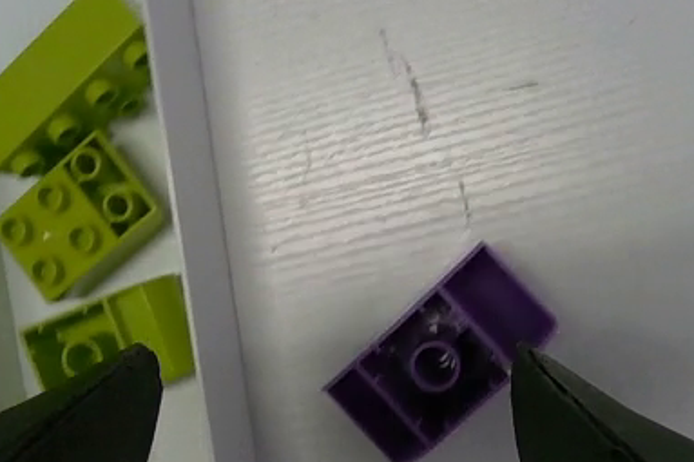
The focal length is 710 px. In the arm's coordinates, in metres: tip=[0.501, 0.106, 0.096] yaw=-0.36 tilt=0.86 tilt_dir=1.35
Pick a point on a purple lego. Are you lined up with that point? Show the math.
Purple lego: pixel (443, 361)
Where the gripper would land if lowered vertically: (365, 342)
Error right in the picture ≈ 0.021 m
Error up in the picture ≈ -0.004 m
Picture right, in the arm's axes = (cos(yaw), sin(yaw)) = (cos(-0.36), sin(-0.36)) = (0.936, -0.352)
Picture up, in the arm's axes = (-sin(yaw), cos(yaw)) = (0.352, 0.936)
Move = error right × picture right + error up × picture up = 0.021 × (0.936, -0.352) + (-0.004) × (0.352, 0.936) = (0.018, -0.011) m
Target = tip + move = (0.501, 0.106) + (0.018, -0.011) = (0.519, 0.095) m
Distance to move = √(0.018² + (-0.011)²) = 0.021 m
Lined up (within 0.02 m)? 0.021 ≥ 0.02, so no
